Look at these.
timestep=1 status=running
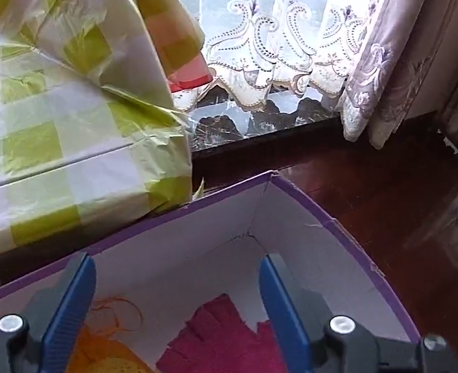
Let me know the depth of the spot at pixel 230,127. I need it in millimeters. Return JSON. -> {"value_mm": 1097}
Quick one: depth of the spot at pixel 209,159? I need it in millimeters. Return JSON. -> {"value_mm": 1123}
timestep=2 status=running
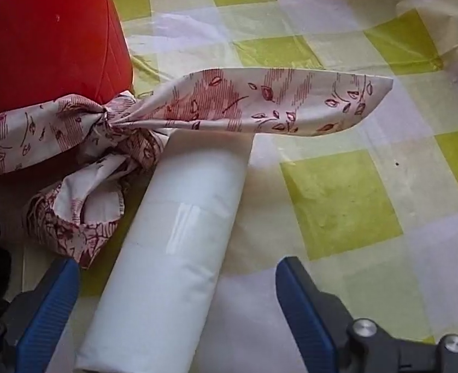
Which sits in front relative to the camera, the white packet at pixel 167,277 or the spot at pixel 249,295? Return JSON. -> {"value": "white packet at pixel 167,277"}
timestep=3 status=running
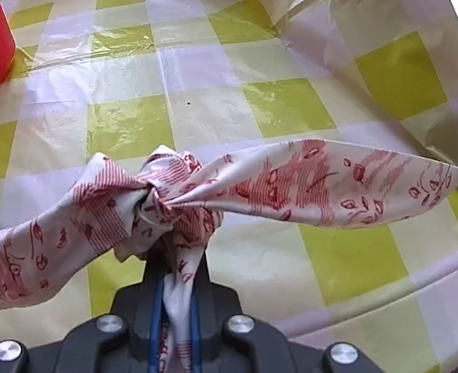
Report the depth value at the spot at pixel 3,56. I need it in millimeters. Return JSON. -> {"value_mm": 218}
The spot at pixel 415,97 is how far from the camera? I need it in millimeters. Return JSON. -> {"value_mm": 205}
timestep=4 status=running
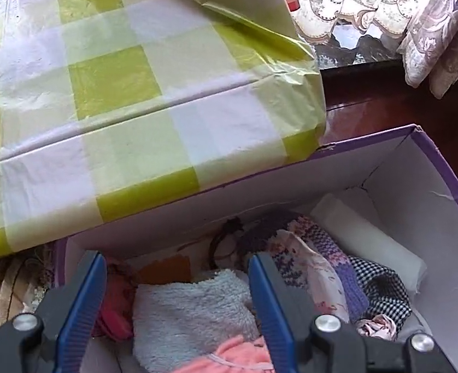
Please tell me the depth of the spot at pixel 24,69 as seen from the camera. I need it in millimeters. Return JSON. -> {"value_mm": 205}
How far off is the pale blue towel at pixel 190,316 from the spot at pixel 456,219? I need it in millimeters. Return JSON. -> {"value_mm": 233}
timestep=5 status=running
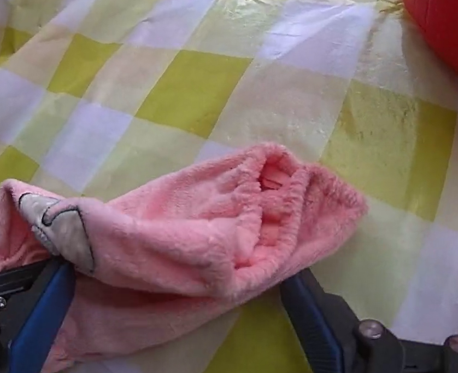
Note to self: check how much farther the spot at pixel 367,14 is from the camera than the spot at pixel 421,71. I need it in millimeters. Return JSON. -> {"value_mm": 23}
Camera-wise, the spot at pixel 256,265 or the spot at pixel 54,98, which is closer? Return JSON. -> {"value": "spot at pixel 256,265"}
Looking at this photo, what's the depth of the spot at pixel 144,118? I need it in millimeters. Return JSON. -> {"value_mm": 182}
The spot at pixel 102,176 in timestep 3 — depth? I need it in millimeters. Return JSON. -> {"value_mm": 96}
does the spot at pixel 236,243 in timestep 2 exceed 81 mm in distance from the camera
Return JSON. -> {"value": true}
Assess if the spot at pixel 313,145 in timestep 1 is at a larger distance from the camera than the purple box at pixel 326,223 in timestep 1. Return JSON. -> {"value": true}
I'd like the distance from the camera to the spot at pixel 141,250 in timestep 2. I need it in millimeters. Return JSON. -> {"value_mm": 119}
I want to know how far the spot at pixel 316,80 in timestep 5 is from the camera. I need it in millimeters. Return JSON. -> {"value_mm": 152}
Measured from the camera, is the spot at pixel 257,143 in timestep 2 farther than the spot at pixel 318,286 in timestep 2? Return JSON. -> {"value": true}
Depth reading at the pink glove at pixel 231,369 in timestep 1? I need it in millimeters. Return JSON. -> {"value_mm": 297}
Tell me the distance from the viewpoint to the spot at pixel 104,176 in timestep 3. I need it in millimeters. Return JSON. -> {"value_mm": 96}
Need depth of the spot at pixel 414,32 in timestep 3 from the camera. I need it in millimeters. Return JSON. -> {"value_mm": 195}
